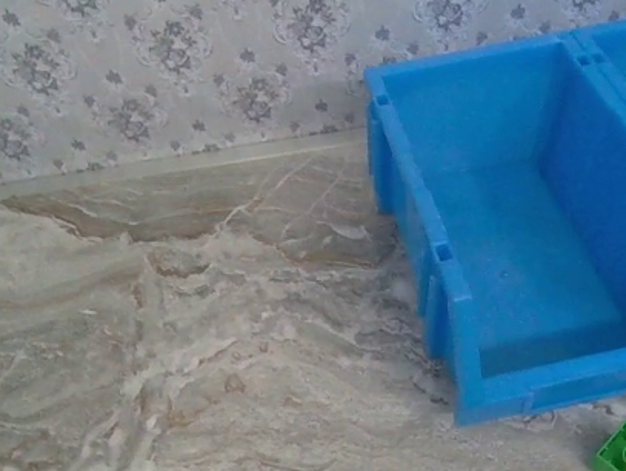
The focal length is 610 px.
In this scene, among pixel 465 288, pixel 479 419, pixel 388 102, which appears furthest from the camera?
pixel 388 102

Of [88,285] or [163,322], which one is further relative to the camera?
[88,285]

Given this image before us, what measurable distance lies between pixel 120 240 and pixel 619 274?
1.268 ft

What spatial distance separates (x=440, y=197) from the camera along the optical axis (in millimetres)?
498

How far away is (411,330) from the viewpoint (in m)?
0.429

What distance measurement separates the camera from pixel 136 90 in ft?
1.758

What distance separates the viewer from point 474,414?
0.345 m

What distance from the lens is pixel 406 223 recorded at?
443mm

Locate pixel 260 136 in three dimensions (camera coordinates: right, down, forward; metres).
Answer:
(-0.051, -0.095, 0.589)

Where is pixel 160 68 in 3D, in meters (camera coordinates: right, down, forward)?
(-0.130, -0.142, 0.523)

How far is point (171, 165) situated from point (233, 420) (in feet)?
0.881

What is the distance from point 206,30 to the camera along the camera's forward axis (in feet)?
1.645

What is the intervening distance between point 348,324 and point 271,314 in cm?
5.8

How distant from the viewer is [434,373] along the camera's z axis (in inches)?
15.97

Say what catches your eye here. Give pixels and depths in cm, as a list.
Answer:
- blue bin [546,385]: 33.4 cm

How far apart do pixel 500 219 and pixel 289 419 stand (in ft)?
0.750

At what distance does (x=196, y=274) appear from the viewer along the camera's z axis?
480 mm

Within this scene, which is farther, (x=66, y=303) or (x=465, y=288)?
(x=66, y=303)
